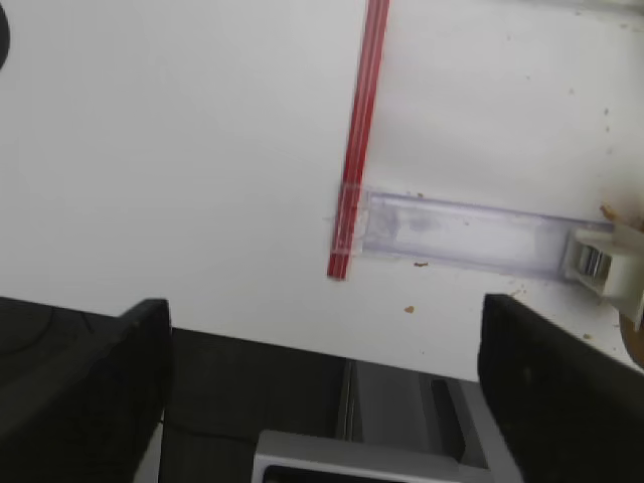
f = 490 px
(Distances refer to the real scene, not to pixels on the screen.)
Next, the distance between the point at 144,226 and the point at 160,53. Roughly is fine.
Approximately 9 cm.
Of the two, the point at 242,357 and the point at 144,226, which one is farther back?
The point at 242,357.
depth of the point at 615,345
Roughly is fine.
Approximately 27 cm.
Next, the distance between the point at 8,106 and the point at 182,370. Roughly is fine.
Approximately 92 cm.
delta depth the point at 182,370 vs the point at 160,53? Roughly is fine.
Approximately 83 cm.
Give me the depth of the point at 506,140. Roughly is fine.
Approximately 25 cm.
